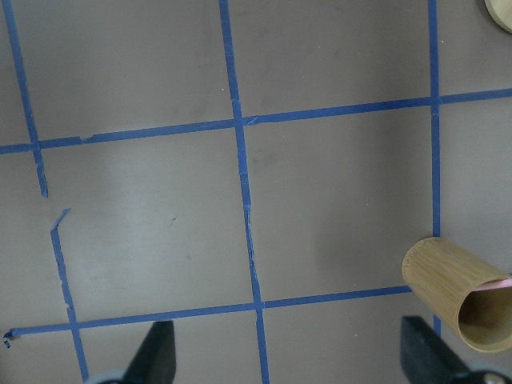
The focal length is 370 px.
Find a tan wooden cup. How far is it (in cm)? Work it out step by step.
Location: (442, 272)
Endpoints: (440, 318), (491, 266)
Apparent span = sqrt((491 - 440)**2 + (318 - 266)**2) = 73 px
Physical span ~ 7.4 cm
Distance from the camera = focal length * physical span / apparent span = 370 * 7.4 / 73 = 37.5 cm
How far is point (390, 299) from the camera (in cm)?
49.5
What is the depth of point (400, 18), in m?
0.428
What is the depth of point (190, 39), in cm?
42.8
